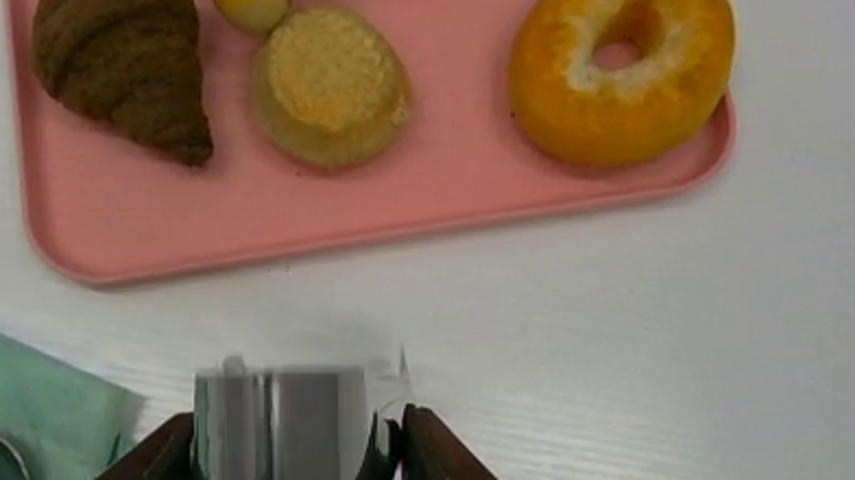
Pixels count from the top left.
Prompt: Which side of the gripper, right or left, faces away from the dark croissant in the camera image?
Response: Right

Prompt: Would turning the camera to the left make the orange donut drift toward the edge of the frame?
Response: Yes

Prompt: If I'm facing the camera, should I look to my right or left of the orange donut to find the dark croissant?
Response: Right

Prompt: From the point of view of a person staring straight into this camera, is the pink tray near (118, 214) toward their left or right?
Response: Right

